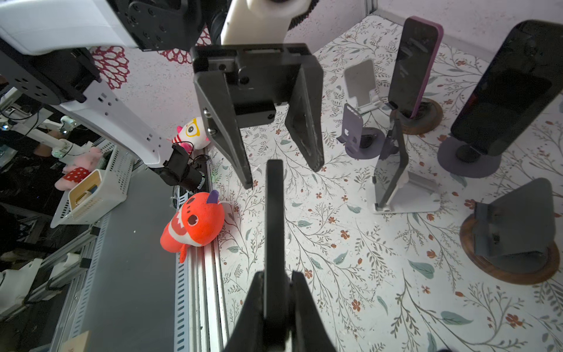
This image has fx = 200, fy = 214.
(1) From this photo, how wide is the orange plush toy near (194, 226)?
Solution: 9.7 cm.
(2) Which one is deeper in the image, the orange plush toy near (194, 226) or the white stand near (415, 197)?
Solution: The orange plush toy.
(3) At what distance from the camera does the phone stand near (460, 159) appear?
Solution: 34.5 cm.
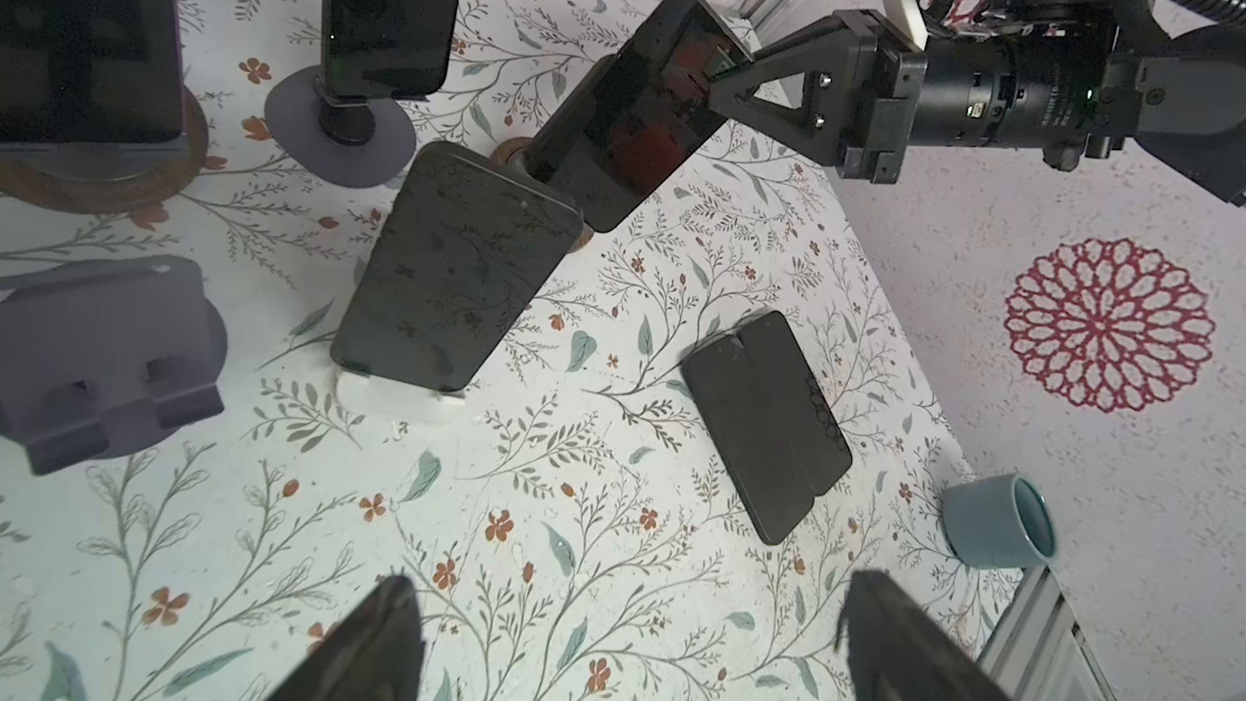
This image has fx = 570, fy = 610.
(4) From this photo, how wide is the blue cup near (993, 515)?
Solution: 9.8 cm.
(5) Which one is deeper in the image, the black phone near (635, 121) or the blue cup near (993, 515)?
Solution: The blue cup.
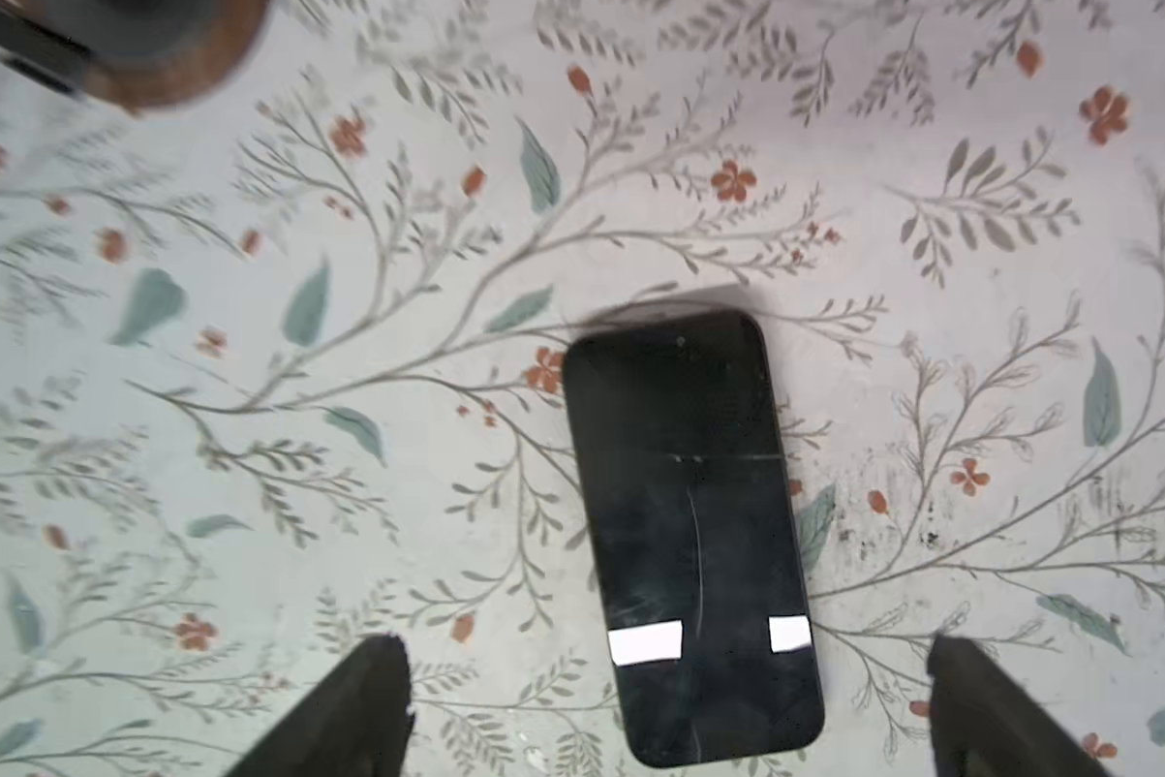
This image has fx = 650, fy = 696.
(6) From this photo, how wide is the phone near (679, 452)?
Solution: 6.9 cm.
